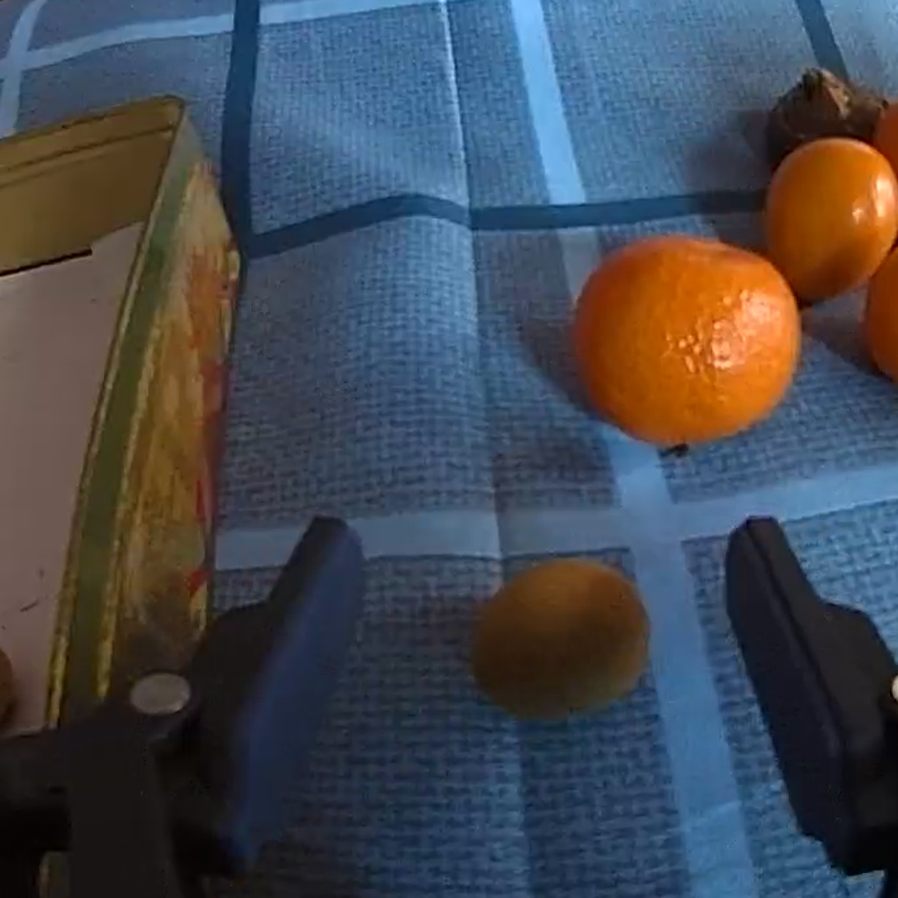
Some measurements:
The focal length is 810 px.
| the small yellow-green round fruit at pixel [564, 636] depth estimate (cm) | 11.9 |
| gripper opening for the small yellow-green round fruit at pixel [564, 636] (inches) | 1.1 |
